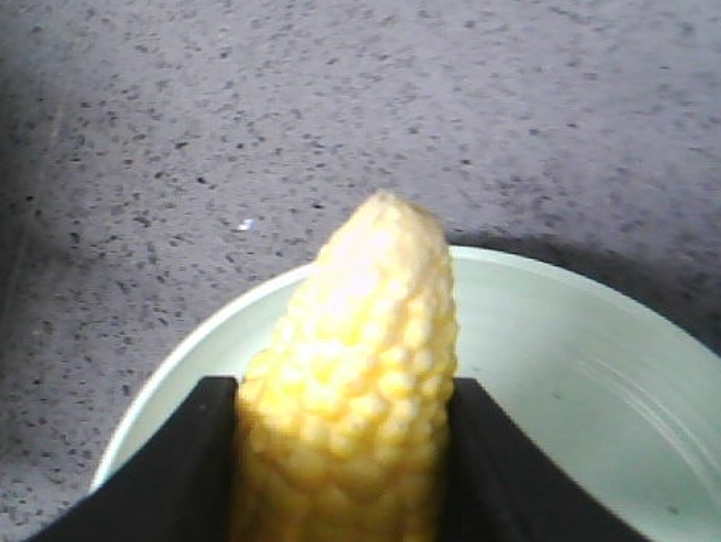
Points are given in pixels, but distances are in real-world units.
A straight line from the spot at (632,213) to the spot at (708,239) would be 0.019 m long.
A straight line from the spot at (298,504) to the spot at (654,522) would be 0.118 m long.
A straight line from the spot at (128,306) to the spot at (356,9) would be 0.121 m long.
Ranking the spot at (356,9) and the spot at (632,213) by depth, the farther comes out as the spot at (356,9).
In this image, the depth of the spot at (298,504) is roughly 0.102 m.
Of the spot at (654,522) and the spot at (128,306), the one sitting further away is the spot at (128,306).
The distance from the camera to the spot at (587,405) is 0.188 m.
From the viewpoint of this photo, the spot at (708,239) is 0.197 m away.
